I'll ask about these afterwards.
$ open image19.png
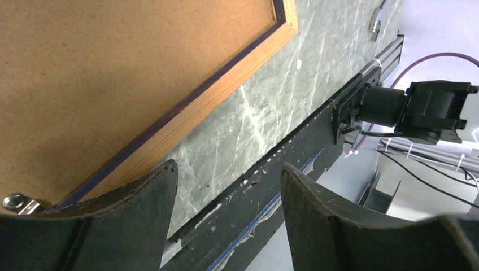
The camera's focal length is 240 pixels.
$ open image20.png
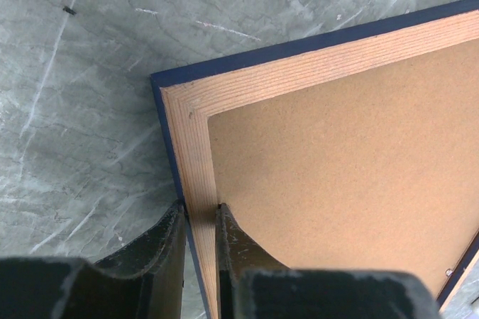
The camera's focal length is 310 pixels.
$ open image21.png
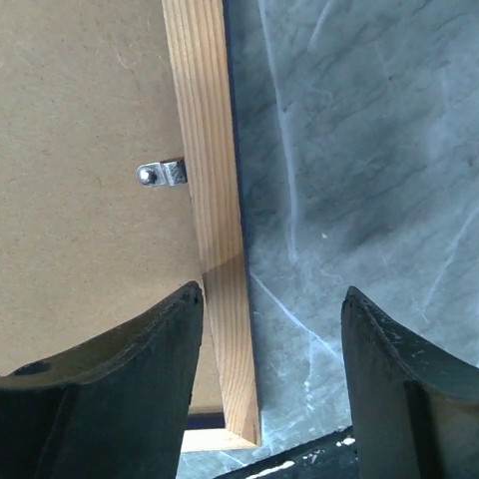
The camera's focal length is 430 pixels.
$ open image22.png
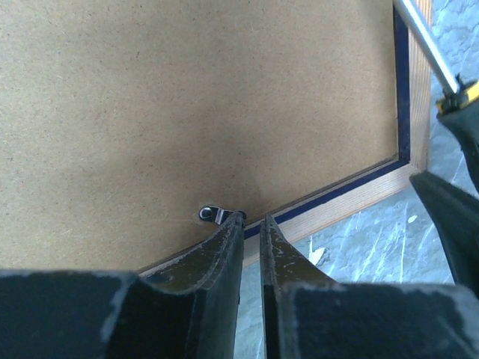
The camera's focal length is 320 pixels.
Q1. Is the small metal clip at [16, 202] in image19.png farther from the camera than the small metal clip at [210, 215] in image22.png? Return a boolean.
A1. False

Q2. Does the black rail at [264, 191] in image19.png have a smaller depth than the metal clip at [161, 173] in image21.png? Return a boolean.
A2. False

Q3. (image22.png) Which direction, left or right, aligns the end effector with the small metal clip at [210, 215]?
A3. Left

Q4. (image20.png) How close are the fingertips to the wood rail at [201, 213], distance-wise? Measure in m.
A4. 0.004 m

